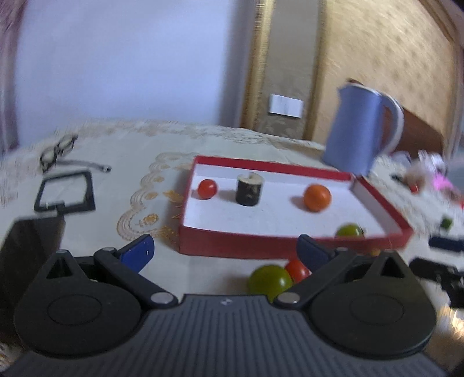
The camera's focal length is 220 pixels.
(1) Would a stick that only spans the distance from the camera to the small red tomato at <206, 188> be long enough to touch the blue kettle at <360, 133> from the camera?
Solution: no
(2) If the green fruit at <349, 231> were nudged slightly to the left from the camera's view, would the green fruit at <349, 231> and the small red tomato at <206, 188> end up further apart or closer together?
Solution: closer together
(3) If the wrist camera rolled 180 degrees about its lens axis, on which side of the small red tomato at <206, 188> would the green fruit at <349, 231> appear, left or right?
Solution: left
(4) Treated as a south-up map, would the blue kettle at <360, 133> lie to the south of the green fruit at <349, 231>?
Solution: yes
